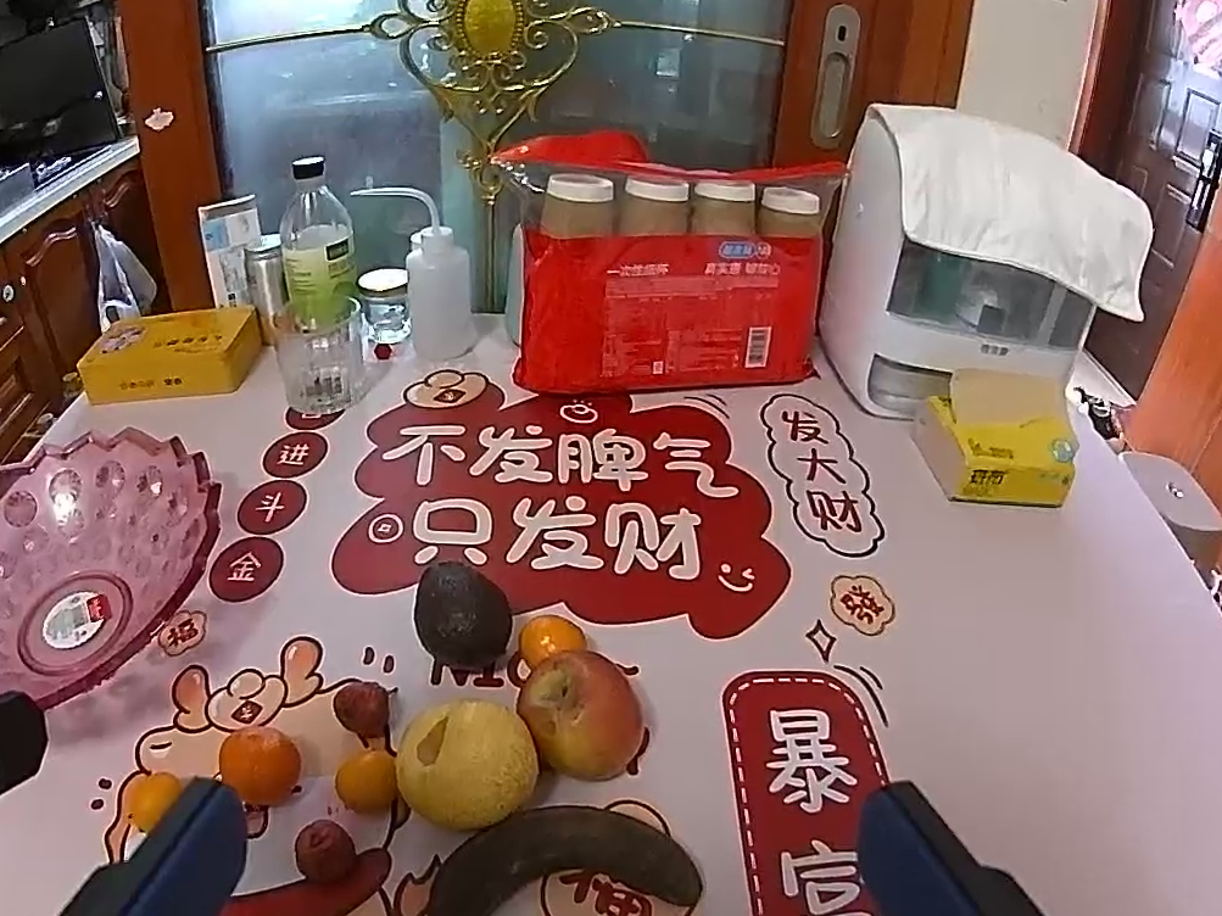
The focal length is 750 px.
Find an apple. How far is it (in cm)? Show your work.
Pixel: (579, 708)
Edge pixels: (552, 655), (614, 776)
Apparent span = √((614 - 552)² + (776 - 655)²) = 136 px
Actual span ≈ 7.1 cm
Depth = focal length · actual span / apparent span = 750 · 7.1 / 136 = 39.2 cm
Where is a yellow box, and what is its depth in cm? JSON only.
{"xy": [199, 350], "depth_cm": 64.4}
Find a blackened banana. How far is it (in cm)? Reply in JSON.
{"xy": [531, 845], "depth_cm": 34.3}
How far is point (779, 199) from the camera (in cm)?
58.5
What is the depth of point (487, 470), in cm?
58.8
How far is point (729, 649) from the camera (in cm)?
46.7
